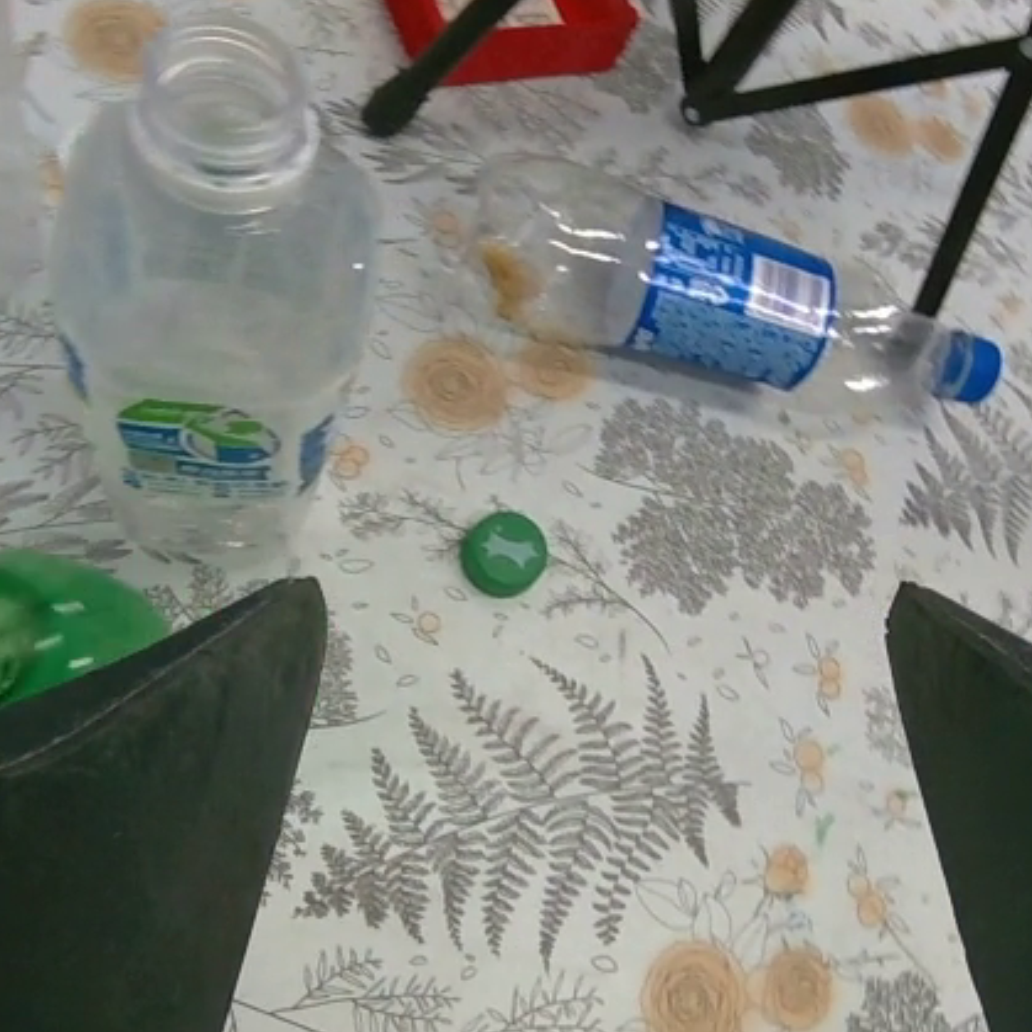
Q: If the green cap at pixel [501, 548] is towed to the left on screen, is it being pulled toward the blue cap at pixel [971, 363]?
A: no
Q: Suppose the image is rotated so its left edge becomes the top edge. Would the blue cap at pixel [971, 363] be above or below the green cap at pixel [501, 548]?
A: below
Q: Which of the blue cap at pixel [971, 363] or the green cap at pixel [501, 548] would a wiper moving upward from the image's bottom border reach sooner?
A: the green cap
